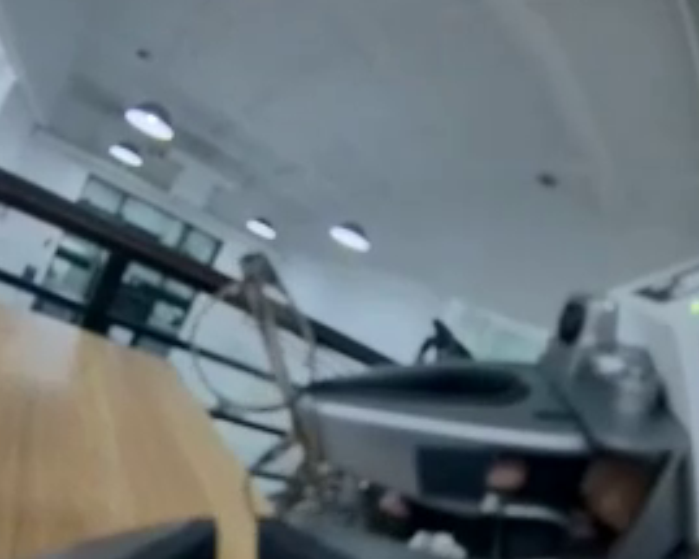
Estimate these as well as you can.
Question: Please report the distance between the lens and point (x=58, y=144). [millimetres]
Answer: 4985 mm

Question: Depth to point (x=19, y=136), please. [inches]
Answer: 157.6 in

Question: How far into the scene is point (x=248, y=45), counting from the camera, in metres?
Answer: 3.544 m

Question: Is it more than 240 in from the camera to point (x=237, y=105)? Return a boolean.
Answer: False

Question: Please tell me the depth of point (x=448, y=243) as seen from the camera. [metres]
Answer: 6.196 m

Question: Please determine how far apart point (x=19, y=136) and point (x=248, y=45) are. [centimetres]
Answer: 347.0 cm

